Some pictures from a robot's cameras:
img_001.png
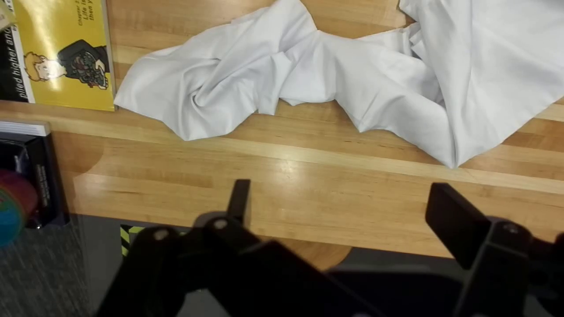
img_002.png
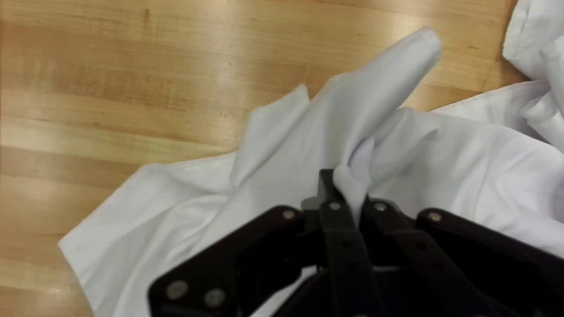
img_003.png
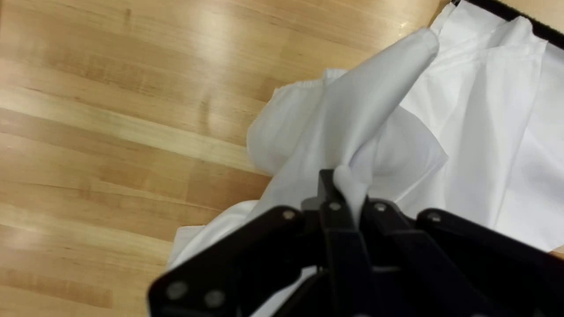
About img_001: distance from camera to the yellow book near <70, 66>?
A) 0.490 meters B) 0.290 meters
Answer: A
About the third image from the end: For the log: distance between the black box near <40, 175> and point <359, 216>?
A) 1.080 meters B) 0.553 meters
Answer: B
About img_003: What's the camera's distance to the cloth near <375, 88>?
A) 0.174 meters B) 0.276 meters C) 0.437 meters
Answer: A
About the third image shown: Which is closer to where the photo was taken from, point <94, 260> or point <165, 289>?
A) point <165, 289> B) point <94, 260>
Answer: A
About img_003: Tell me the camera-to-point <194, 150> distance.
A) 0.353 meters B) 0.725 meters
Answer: A
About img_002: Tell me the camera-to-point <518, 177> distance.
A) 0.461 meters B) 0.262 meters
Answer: B
